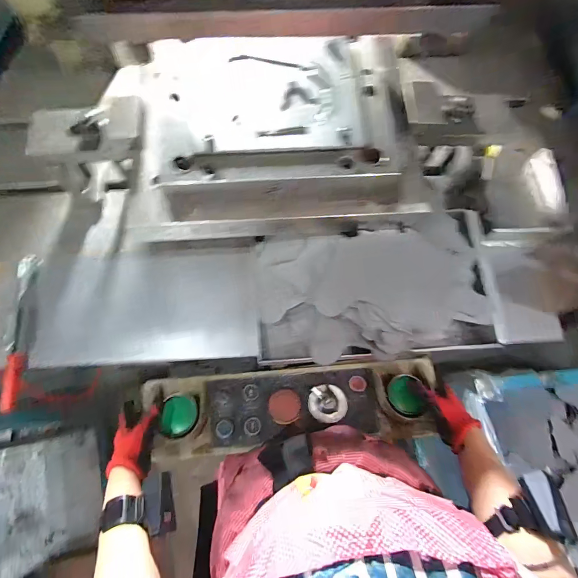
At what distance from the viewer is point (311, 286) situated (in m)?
0.546

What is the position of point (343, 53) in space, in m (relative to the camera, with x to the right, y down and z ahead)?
(0.080, -0.349, 0.529)

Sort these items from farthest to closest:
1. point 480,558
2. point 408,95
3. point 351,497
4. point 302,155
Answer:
point 408,95, point 302,155, point 351,497, point 480,558

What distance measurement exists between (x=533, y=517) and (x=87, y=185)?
821 mm

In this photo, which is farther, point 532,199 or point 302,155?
point 532,199

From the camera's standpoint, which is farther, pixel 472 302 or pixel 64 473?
pixel 64 473

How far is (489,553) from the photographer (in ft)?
0.751

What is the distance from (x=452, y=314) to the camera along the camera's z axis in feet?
1.811

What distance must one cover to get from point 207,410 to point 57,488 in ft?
3.212

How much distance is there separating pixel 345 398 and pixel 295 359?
0.162m

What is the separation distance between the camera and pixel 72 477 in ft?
3.863

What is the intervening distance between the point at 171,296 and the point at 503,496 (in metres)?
0.568

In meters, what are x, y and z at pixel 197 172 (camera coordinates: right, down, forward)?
(-0.121, -0.152, 0.454)

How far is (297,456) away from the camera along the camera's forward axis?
0.399 meters

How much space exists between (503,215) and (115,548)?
84.7 cm

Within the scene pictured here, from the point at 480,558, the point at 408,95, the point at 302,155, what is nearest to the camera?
the point at 480,558

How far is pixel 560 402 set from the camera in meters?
1.045

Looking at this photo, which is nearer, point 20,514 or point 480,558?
point 480,558

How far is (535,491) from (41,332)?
0.746 metres

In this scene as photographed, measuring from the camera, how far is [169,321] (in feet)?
1.995

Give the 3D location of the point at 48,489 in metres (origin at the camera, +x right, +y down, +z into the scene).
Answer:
(-0.841, 0.701, 1.128)

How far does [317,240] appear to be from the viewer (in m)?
0.563

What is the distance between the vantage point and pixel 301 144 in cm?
48.1
